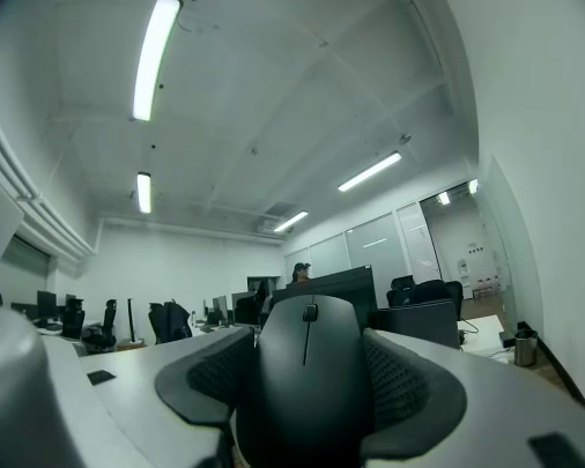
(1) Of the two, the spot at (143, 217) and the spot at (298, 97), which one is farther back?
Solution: the spot at (143, 217)
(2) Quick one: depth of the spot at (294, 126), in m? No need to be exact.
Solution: 3.1 meters
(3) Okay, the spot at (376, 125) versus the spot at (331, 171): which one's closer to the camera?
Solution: the spot at (376, 125)
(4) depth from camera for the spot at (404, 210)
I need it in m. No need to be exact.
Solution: 3.4 meters
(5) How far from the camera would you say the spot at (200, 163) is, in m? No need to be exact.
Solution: 3.6 meters
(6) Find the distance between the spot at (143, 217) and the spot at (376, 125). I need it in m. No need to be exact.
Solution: 6.3 meters
